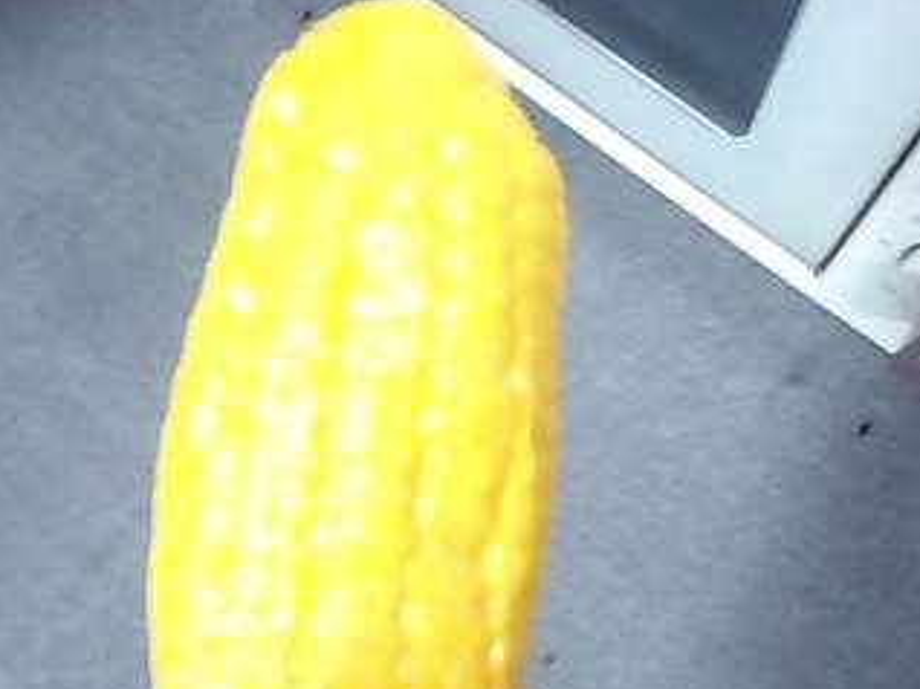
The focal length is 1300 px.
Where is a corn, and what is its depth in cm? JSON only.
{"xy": [360, 427], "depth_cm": 11.1}
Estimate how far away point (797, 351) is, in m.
0.386
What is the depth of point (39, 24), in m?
0.427
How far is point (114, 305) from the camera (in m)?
0.407
